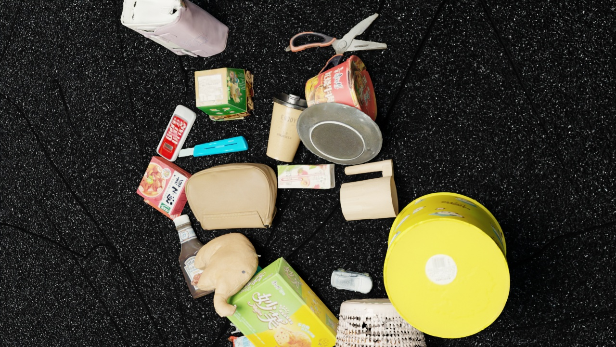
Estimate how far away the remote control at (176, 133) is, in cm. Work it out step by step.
Opposite edges: (188, 108), (164, 158)
Real size across the view ≈ 13.5 cm
Size in pixels = sqrt((188 - 164)^2 + (158 - 108)^2) = 55 px
Focal length ≈ 440 px
Depth = focal length * real size / size in pixels = 440 * 13.5 / 55 = 108.0 cm
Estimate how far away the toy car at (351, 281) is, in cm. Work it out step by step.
Opposite edges: (331, 277), (372, 284)
Real size across the view ≈ 9.1 cm
Size in pixels = sqrt((372 - 331)^2 + (284 - 277)^2) = 42 px
Depth = focal length * real size / size in pixels = 440 * 9.1 / 42 = 95.3 cm
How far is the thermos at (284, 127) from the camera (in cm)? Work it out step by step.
Opposite edges: (291, 94), (281, 161)
Real size across the view ≈ 14.7 cm
Size in pixels = sqrt((291 - 281)^2 + (161 - 94)^2) = 68 px
Depth = focal length * real size / size in pixels = 440 * 14.7 / 68 = 95.1 cm
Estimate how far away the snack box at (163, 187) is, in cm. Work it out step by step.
Opposite edges: (175, 164), (154, 208)
Real size across the view ≈ 11.8 cm
Size in pixels = sqrt((175 - 154)^2 + (208 - 164)^2) = 49 px
Depth = focal length * real size / size in pixels = 440 * 11.8 / 49 = 106.0 cm
